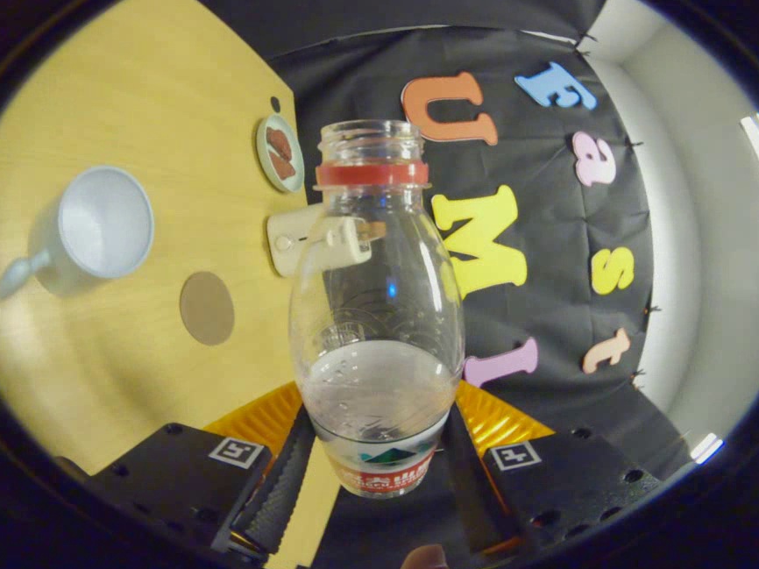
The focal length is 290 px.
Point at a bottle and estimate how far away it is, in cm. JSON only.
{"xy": [377, 325], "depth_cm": 8.4}
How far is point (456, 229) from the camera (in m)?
0.847
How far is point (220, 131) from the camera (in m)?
0.417
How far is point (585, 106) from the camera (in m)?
0.808
